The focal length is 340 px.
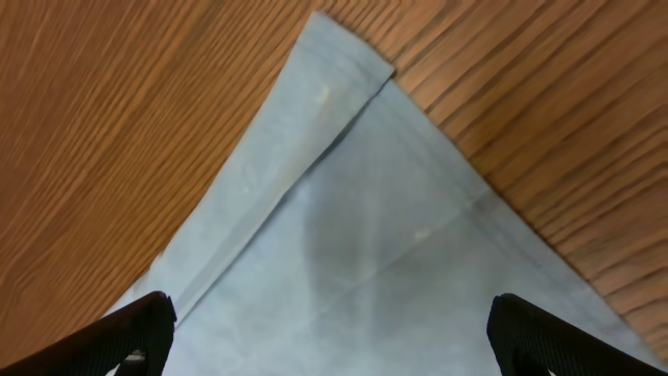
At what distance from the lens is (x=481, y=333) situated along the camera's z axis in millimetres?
161

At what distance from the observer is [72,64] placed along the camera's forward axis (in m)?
0.209

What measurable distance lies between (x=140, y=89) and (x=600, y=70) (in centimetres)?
22.6

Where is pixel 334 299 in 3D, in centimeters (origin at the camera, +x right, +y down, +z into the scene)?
(0.2, 6.0, 18.1)

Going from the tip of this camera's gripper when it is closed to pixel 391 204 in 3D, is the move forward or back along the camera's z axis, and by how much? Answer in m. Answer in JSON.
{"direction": "forward", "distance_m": 0.067}

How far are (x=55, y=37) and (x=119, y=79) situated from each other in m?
0.055

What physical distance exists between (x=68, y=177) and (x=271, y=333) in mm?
174

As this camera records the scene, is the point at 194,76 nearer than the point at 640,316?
No

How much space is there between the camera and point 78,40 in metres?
0.204

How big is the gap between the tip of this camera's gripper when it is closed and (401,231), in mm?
77

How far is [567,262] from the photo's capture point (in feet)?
0.474

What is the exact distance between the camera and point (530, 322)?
0.076m

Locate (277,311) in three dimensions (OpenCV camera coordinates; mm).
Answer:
(-31, 72, 195)

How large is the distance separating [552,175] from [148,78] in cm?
21.2

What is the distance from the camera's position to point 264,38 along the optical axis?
167 mm

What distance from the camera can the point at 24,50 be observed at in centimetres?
21.9

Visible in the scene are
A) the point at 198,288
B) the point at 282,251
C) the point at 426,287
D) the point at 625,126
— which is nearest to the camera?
the point at 625,126

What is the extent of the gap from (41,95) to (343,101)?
211 millimetres

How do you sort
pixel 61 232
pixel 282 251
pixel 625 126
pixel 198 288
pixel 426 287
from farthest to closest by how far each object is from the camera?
pixel 61 232
pixel 198 288
pixel 282 251
pixel 426 287
pixel 625 126

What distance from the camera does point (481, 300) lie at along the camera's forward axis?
0.517ft

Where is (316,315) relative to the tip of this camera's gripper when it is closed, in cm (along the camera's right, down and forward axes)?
(-0.8, 3.6, 9.2)

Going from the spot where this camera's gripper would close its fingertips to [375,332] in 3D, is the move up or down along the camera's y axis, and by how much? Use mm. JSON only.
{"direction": "down", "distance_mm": 42}

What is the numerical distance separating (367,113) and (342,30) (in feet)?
0.122

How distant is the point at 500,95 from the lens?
5.52 inches

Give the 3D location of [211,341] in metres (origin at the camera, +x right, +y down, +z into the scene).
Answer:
(-0.076, 0.098, 0.215)

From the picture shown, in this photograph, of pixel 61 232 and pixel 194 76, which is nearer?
pixel 194 76

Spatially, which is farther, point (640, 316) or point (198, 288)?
point (198, 288)
